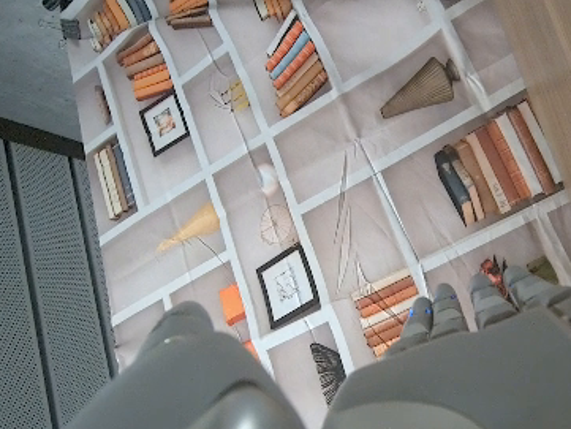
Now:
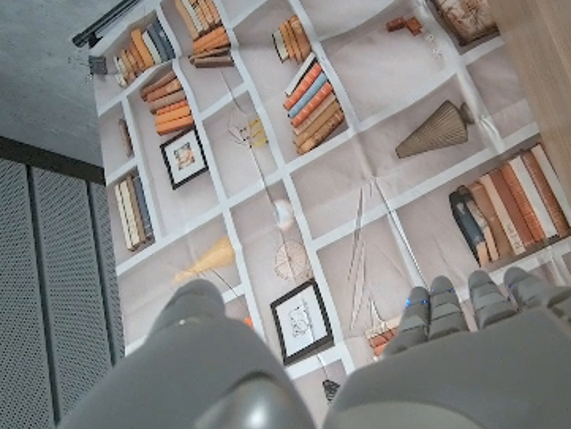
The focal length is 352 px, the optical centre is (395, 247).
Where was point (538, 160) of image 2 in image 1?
[524, 117]
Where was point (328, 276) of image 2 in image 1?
[313, 240]
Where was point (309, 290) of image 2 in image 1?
[294, 255]
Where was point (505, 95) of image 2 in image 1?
[491, 51]
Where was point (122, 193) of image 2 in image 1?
[102, 162]
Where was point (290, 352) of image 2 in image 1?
[277, 316]
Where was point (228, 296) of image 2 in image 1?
[213, 263]
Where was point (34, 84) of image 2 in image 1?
[5, 53]
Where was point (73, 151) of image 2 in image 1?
[52, 125]
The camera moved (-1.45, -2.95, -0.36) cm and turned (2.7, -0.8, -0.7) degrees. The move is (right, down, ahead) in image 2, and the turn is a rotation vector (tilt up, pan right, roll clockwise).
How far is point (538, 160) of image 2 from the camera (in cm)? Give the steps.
Match in image 1: (524, 117)
Lens distortion: small, but non-square pixels can throw off triangulation
Depth by eye ≈ 53.3 cm
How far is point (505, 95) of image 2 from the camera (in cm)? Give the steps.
Match in image 1: (491, 51)
Lens distortion: small, but non-square pixels can throw off triangulation
Depth by eye ≈ 55.6 cm
